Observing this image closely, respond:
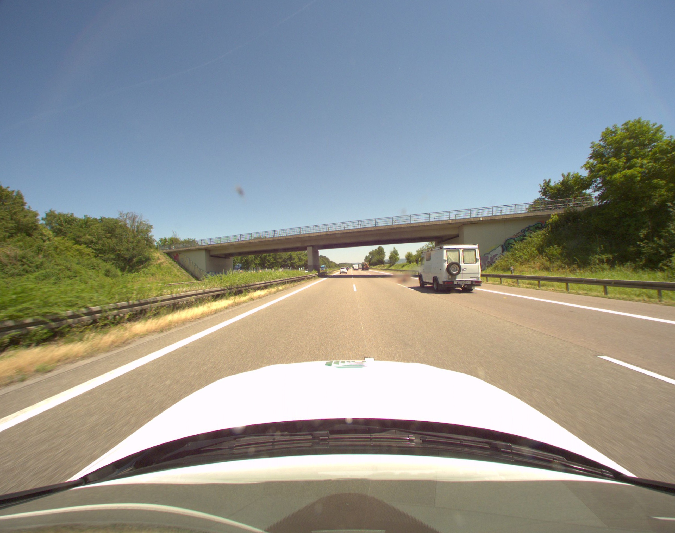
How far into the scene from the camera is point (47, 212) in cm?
4966

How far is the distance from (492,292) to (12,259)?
1545 inches

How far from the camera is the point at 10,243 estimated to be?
2399cm

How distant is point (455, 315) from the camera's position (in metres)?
7.57

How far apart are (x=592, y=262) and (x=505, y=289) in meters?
11.4

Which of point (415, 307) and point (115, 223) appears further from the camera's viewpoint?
point (115, 223)

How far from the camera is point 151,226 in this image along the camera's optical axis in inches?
1916

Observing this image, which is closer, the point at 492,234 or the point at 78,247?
the point at 492,234

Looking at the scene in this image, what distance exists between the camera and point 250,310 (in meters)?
9.44

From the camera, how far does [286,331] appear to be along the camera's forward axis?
614cm

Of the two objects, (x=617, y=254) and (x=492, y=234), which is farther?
(x=492, y=234)

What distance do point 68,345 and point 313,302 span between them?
24.7 ft

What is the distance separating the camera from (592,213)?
24.5m

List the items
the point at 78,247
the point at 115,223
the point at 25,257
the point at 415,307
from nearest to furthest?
the point at 415,307
the point at 25,257
the point at 78,247
the point at 115,223

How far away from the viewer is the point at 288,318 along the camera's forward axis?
25.9ft

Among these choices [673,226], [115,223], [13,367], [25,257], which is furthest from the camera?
[115,223]

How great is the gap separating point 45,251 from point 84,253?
11077 mm

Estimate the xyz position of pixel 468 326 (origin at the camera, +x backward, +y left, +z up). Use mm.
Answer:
(-6266, -3121, -1504)

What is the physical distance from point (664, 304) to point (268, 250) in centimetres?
5115

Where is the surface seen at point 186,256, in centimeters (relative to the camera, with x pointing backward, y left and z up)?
(-4971, 3070, 162)

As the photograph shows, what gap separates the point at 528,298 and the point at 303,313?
970 cm

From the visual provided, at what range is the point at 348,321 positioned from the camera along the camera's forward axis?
708 centimetres

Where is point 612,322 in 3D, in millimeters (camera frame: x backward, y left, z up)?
(-6249, -6693, -1415)
